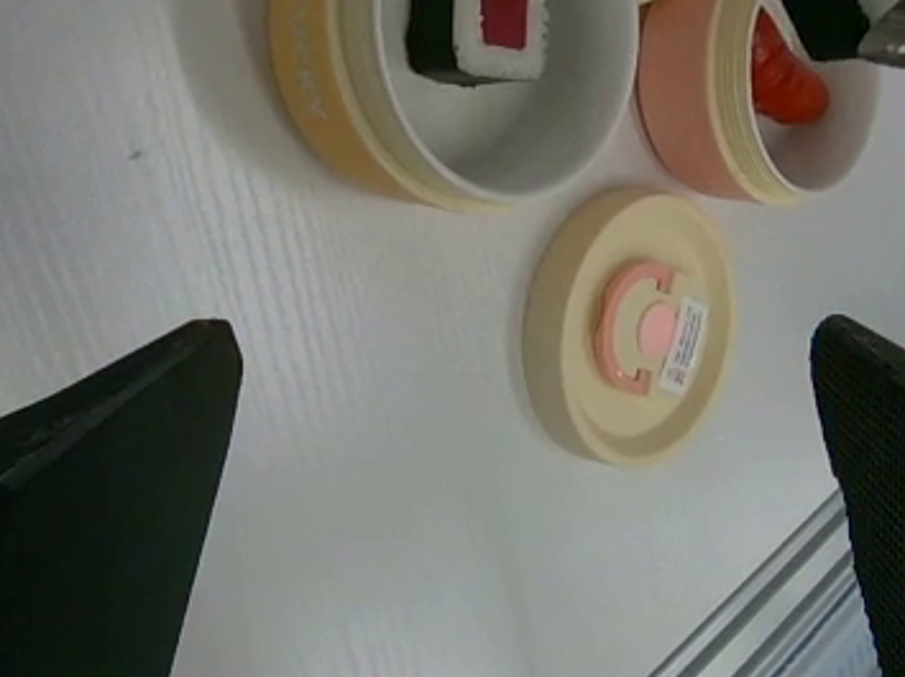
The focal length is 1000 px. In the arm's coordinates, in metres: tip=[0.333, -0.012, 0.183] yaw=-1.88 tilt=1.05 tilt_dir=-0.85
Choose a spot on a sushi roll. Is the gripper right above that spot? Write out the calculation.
Sushi roll: pixel (476, 29)
Where the gripper would land: (113, 271)
Error right in the image ~ 0.099 m
Error up in the image ~ 0.071 m
Image right, in the arm's axes = (cos(yaw), sin(yaw)) = (cos(-1.88), sin(-1.88)) = (-0.304, -0.953)
Image up, in the arm's axes = (-sin(yaw), cos(yaw)) = (0.953, -0.304)
Move = error right * image right + error up * image up = 0.099 * (-0.304, -0.953) + 0.071 * (0.953, -0.304) = (0.038, -0.116) m
New position = tip + move = (0.333, -0.012) + (0.038, -0.116) = (0.371, -0.128) m
Distance to move = sqrt(0.038**2 + (-0.116)**2) = 0.122 m
Lined up (within 0.02 m)? 0.122 >= 0.02, so no
